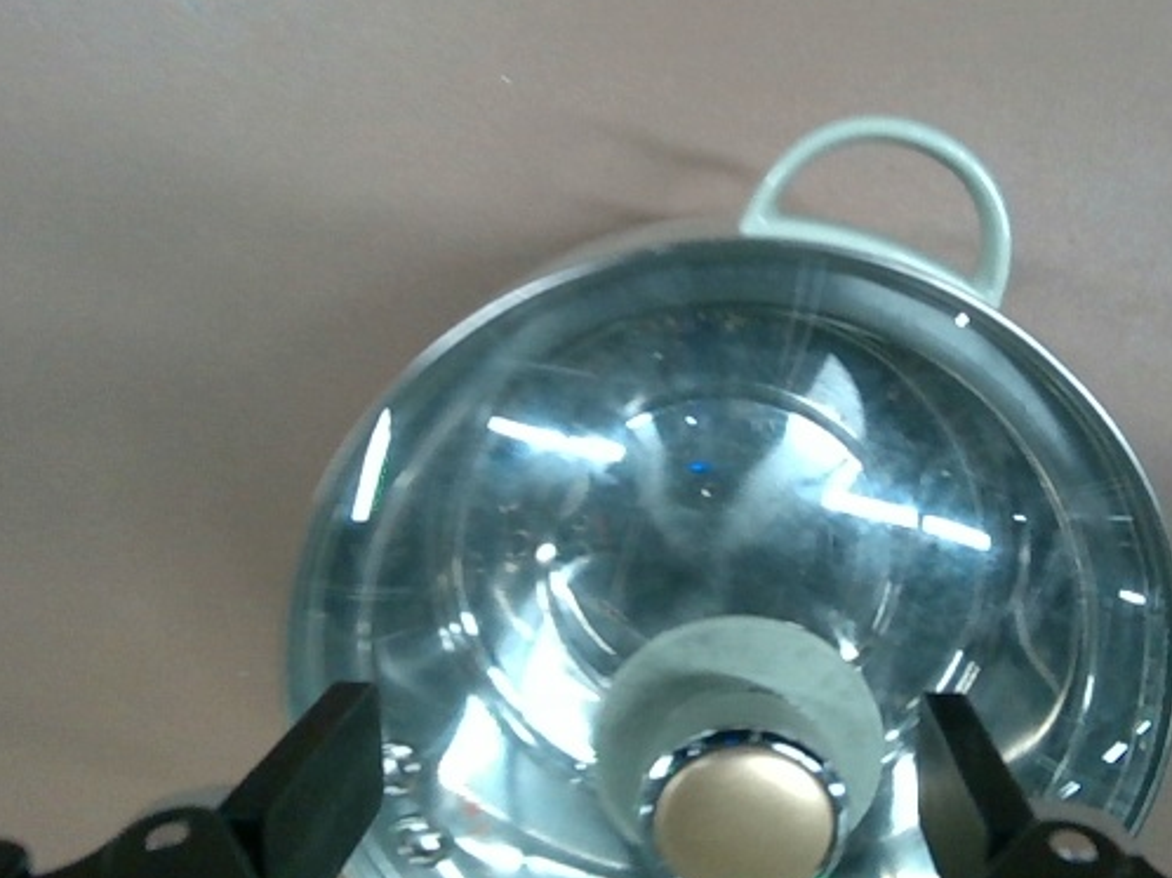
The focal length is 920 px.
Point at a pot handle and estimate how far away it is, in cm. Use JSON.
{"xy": [923, 142], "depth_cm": 35.1}
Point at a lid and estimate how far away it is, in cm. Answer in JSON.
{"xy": [787, 443], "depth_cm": 28.7}
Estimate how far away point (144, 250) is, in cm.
35.0
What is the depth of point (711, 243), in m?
0.23
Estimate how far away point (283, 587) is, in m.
0.38
